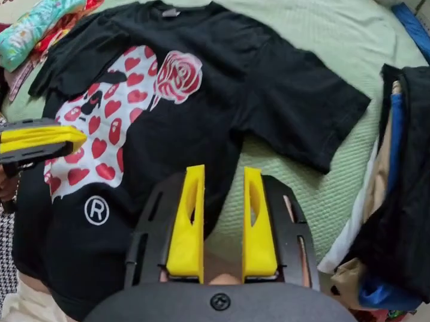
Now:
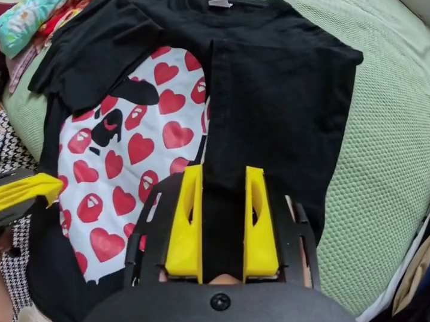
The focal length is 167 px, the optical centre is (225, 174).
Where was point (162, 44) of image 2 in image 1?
[130, 45]
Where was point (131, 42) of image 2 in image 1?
[109, 48]
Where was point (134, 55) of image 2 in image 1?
[110, 56]
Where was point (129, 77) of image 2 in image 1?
[108, 70]
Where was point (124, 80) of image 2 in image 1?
[104, 72]
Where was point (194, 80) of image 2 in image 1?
[150, 63]
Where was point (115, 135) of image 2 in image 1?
[96, 104]
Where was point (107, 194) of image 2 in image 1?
[88, 144]
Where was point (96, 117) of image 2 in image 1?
[85, 98]
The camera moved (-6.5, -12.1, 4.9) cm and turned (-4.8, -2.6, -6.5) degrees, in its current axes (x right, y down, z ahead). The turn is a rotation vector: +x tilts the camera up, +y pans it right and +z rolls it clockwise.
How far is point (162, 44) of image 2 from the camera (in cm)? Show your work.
In image 1: (130, 45)
Lens distortion: too large to triangulate
Estimated depth ≈ 19.6 cm
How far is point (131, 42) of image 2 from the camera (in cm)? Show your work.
In image 1: (109, 48)
Lens distortion: too large to triangulate
Estimated depth ≈ 19.3 cm
